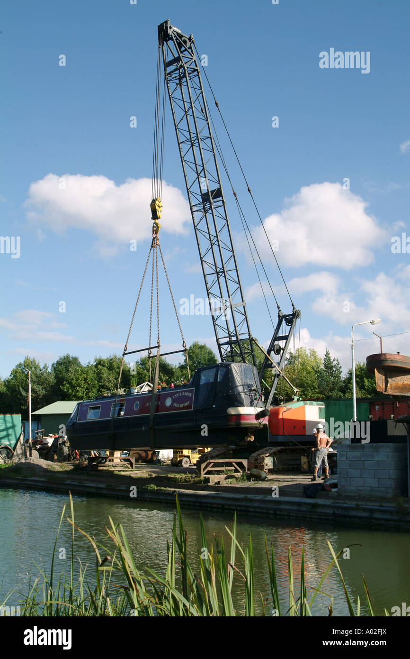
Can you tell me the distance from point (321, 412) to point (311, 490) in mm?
6777

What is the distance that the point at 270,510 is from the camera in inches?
534

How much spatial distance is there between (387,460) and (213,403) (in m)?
7.03

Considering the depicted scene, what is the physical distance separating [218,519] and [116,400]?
8.73m

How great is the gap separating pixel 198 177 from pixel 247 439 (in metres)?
14.7

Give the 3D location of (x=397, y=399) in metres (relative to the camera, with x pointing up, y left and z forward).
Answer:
(-1.82, -5.02, 13.84)

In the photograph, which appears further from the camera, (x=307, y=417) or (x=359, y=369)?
(x=359, y=369)

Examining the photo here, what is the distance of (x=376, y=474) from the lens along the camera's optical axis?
12508 mm

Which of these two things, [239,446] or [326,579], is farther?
[239,446]

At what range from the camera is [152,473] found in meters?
20.7

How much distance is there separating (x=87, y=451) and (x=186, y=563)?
23.6m

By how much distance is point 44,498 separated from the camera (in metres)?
19.3

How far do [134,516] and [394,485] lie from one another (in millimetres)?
7068

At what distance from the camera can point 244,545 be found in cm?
1037

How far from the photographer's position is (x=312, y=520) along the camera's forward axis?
1269cm

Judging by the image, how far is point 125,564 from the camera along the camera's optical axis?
303cm

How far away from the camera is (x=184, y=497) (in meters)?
16.1

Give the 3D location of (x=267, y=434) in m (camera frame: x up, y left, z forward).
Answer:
(-3.78, -2.25, 19.05)

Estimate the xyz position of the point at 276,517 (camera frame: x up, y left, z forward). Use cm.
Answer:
(-473, -181, 1339)

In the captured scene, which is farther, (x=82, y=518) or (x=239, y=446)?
(x=239, y=446)

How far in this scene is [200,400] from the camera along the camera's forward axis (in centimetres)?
1839
